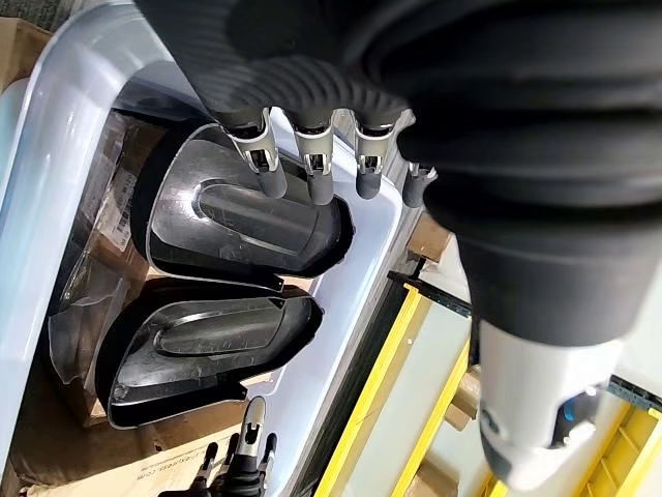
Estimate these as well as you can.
Given pixel <202, 91> and pixel <237, 274>, return the one closer to the camera. Tell me briefly.
Answer: For pixel <202, 91> versus pixel <237, 274>, closer to the camera is pixel <202, 91>.
Which lies at a shorter distance from the camera: pixel <63, 54> or pixel <183, 463>? Tell me briefly.
Answer: In the comparison between pixel <63, 54> and pixel <183, 463>, the closer to the camera is pixel <63, 54>.
What is the Euclidean distance between pixel <183, 463> and pixel <83, 347>? Measure in centimeters. Tell me briefly.
Answer: The distance from pixel <183, 463> to pixel <83, 347> is 17.3 cm.
whats closer to the camera pixel <65, 134> or pixel <166, 229>
Tell me briefly.
Answer: The nearer to the camera, of pixel <65, 134> and pixel <166, 229>, is pixel <65, 134>.
What's the camera's distance to pixel <83, 347>? Measure in centimeters. Tell me briefly.
Answer: The distance between the lens and pixel <83, 347> is 30.7 cm.
